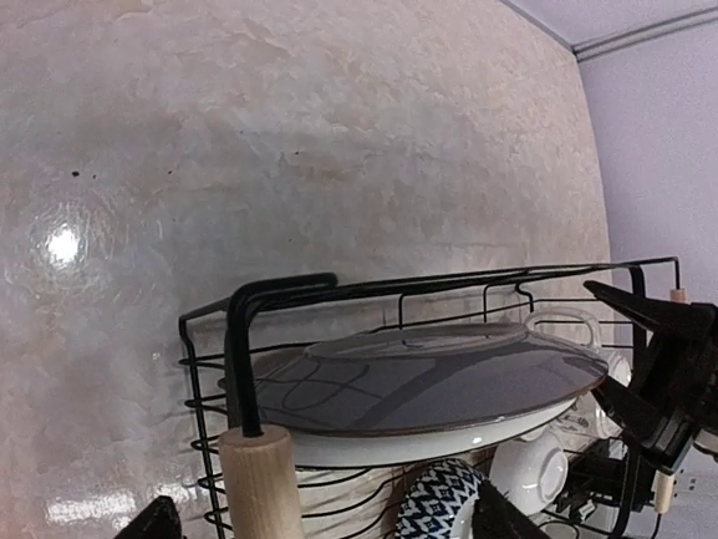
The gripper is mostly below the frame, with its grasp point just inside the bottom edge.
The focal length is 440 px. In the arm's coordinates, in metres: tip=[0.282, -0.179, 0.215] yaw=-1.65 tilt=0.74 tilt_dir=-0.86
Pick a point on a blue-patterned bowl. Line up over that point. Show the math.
Blue-patterned bowl: at (434, 519)
Spot straight below the gripper: (302, 501)
Offset right in the image ≈ 0.210 m
Offset up in the image ≈ -0.128 m
Image right, in the arm's axes = (cos(yaw), sin(yaw)) = (cos(-1.65), sin(-1.65)) = (-0.079, -0.997)
Image up, in the arm's axes = (-sin(yaw), cos(yaw)) = (0.997, -0.079)
Move = offset right × image right + offset up × image up = 0.210 × (-0.079, -0.997) + (-0.128) × (0.997, -0.079) = (-0.144, -0.199) m
Goal = tip + move = (0.282, -0.179) + (-0.144, -0.199) = (0.138, -0.378) m
Length of the move = √((-0.144)² + (-0.199)²) = 0.246 m
Lined up before moving (within 0.02 m)? 0.246 ≥ 0.02, so no
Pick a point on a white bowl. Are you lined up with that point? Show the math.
White bowl: at (528, 469)
Spot straight below the gripper: (302, 501)
Offset right in the image ≈ 0.334 m
Offset up in the image ≈ -0.113 m, after correcting for the viewing angle (in raw pixels, the point is above the landing spot)
Image right, in the arm's axes = (cos(yaw), sin(yaw)) = (cos(-1.65), sin(-1.65)) = (-0.079, -0.997)
Image up, in the arm's axes = (-sin(yaw), cos(yaw)) = (0.997, -0.079)
Move = offset right × image right + offset up × image up = 0.334 × (-0.079, -0.997) + (-0.113) × (0.997, -0.079) = (-0.139, -0.324) m
Goal = tip + move = (0.282, -0.179) + (-0.139, -0.324) = (0.143, -0.503) m
Length of the move = √((-0.139)² + (-0.324)²) = 0.353 m
Lined up (within 0.02 m)? 0.353 ≥ 0.02, so no
